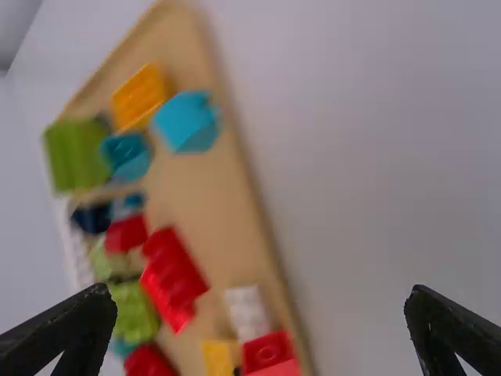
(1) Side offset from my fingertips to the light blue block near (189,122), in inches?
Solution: left 1.8
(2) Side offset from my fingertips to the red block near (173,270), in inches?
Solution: left 2.7
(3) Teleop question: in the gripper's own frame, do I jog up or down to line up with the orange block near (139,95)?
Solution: up
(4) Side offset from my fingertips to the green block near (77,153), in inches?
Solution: left 6.0
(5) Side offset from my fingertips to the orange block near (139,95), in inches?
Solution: left 3.4
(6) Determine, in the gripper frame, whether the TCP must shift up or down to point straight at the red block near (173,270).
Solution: down
